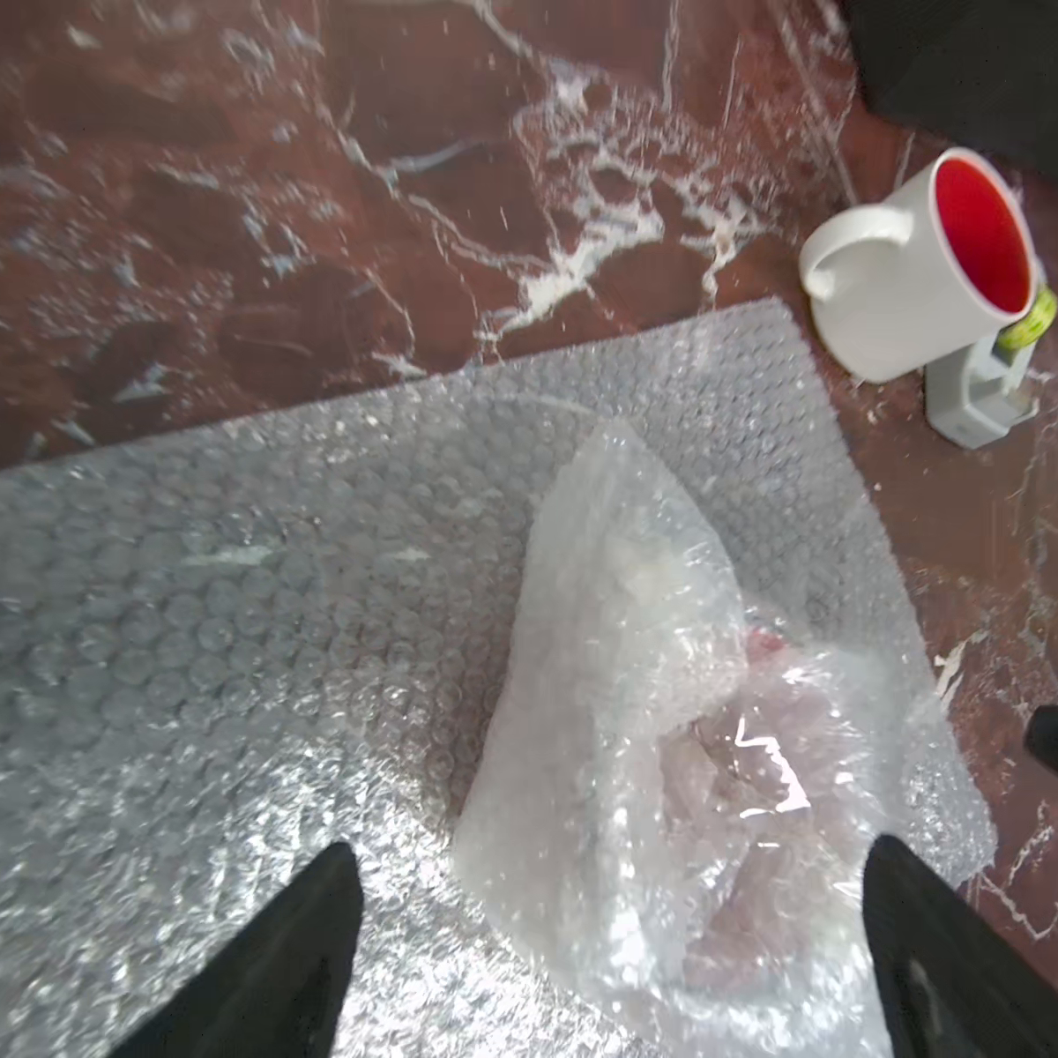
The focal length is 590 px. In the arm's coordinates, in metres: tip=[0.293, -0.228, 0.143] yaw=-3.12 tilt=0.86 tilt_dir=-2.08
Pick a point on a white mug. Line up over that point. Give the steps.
White mug: at (915, 266)
Spot straight below the gripper: (422, 768)
Error right in the picture ≈ 0.200 m
Error up in the picture ≈ 0.208 m
Picture right, in the arm's axes = (cos(yaw), sin(yaw)) = (cos(-3.12), sin(-3.12)) = (-1.000, -0.022)
Picture up, in the arm's axes = (-sin(yaw), cos(yaw)) = (0.022, -1.000)
Move = error right * picture right + error up * picture up = 0.200 * (-1.000, -0.022) + 0.208 * (0.022, -1.000) = (-0.195, -0.212) m
Target = tip + move = (0.293, -0.228) + (-0.195, -0.212) = (0.098, -0.440) m
Length of the move = sqrt((-0.195)^2 + (-0.212)^2) = 0.288 m
Lined up already (within 0.02 m)? 0.288 >= 0.02, so no
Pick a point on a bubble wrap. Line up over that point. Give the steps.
Bubble wrap: at (128, 670)
Spot straight below the gripper: (422, 768)
Error right in the picture ≈ -0.085 m
Error up in the picture ≈ 0.030 m
Picture right, in the arm's axes = (cos(yaw), sin(yaw)) = (cos(-3.12), sin(-3.12)) = (-1.000, -0.022)
Picture up, in the arm's axes = (-sin(yaw), cos(yaw)) = (0.022, -1.000)
Move = error right * picture right + error up * picture up = -0.085 * (-1.000, -0.022) + 0.030 * (0.022, -1.000) = (0.086, -0.028) m
Target = tip + move = (0.293, -0.228) + (0.086, -0.028) = (0.379, -0.256) m
Length of the move = sqrt(0.086^2 + (-0.028)^2) = 0.090 m
Lined up already (within 0.02 m)? 0.090 >= 0.02, so no
